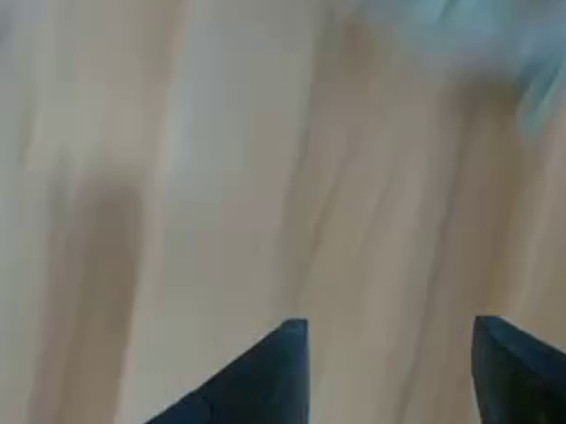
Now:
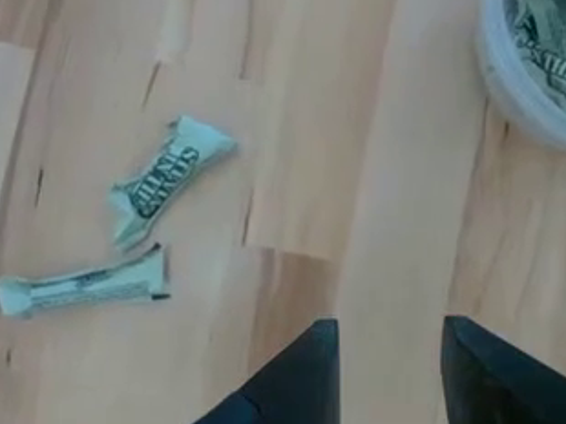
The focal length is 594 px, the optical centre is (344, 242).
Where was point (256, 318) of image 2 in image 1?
[47, 255]
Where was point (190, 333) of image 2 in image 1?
out of view
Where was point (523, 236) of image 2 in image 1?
[375, 148]
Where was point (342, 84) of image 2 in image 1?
out of view
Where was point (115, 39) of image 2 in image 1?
out of view
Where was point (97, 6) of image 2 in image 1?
out of view
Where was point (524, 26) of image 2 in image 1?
out of view
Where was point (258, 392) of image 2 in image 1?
on the gripper
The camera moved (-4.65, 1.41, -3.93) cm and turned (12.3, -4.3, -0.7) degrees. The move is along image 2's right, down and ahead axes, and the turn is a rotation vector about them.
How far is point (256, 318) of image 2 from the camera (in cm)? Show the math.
Match in image 1: (47, 255)
Lens distortion: small
Corrected for the turn = (47, 255) rotated by (-12.3, 4.3, 0.7) degrees = (93, 379)
Shift in x = 93 - 256 = -163 px
Pixels from centre = 93 - 344 = -251 px
Depth = (focal length * move right - pixels from centre * move ahead) / shift = (594 * (-4.65) - (-251) * (-3.93)) / (-163) = (-2762.1 - 986.43) / (-163) = -3748.53 / (-163) = 23.0 cm
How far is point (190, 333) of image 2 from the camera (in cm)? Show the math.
Match in image 1: out of view, so can't triangulate
Depth ~ 22.3 cm
